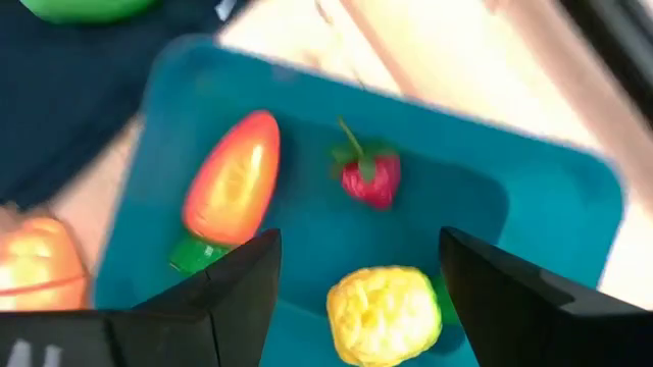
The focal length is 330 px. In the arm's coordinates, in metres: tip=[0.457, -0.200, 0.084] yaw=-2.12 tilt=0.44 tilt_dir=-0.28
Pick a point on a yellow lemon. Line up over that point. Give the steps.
Yellow lemon: pixel (382, 302)
Where the gripper would land: (369, 225)
Offset right in the image ≈ 0.006 m
Offset up in the image ≈ -0.030 m
Image right, in the arm's axes = (cos(yaw), sin(yaw)) = (cos(-2.12), sin(-2.12)) = (-0.522, -0.853)
Image up, in the arm's axes = (-sin(yaw), cos(yaw)) = (0.853, -0.522)
Move = offset right × image right + offset up × image up = 0.006 × (-0.522, -0.853) + (-0.030) × (0.853, -0.522) = (-0.029, 0.011) m
New position = tip + move = (0.457, -0.200) + (-0.029, 0.011) = (0.428, -0.189) m
Length of the move = √((-0.029)² + 0.011²) = 0.031 m
Lined up to begin with (within 0.02 m)? 0.031 ≥ 0.02, so no
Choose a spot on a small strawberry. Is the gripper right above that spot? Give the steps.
Small strawberry: pixel (368, 168)
Where the gripper would land: (369, 225)
Offset right in the image ≈ 0.000 m
Offset up in the image ≈ 0.028 m
Image right, in the arm's axes = (cos(yaw), sin(yaw)) = (cos(-2.12), sin(-2.12)) = (-0.522, -0.853)
Image up, in the arm's axes = (-sin(yaw), cos(yaw)) = (0.853, -0.522)
Move = offset right × image right + offset up × image up = 0.000 × (-0.522, -0.853) + 0.028 × (0.853, -0.522) = (0.024, -0.015) m
New position = tip + move = (0.457, -0.200) + (0.024, -0.015) = (0.481, -0.215) m
Length of the move = √(0.024² + (-0.015)²) = 0.028 m
Lined up (within 0.02 m)? 0.028 ≥ 0.02, so no
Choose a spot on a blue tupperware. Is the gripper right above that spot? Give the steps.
Blue tupperware: pixel (497, 184)
Where the gripper would land: (369, 225)
Offset right in the image ≈ 0.072 m
Offset up in the image ≈ 0.023 m
Image right, in the arm's axes = (cos(yaw), sin(yaw)) = (cos(-2.12), sin(-2.12)) = (-0.522, -0.853)
Image up, in the arm's axes = (-sin(yaw), cos(yaw)) = (0.853, -0.522)
Move = offset right × image right + offset up × image up = 0.072 × (-0.522, -0.853) + 0.023 × (0.853, -0.522) = (-0.018, -0.073) m
New position = tip + move = (0.457, -0.200) + (-0.018, -0.073) = (0.439, -0.273) m
Length of the move = √((-0.018)² + (-0.073)²) = 0.075 m
Lined up (within 0.02 m)? 0.075 ≥ 0.02, so no
